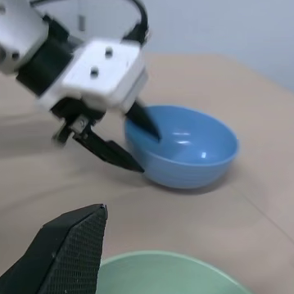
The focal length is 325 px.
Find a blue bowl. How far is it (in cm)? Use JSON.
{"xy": [189, 150], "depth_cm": 40.1}
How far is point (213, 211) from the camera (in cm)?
33.8
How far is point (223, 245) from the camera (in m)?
0.304
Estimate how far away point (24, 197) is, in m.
0.293
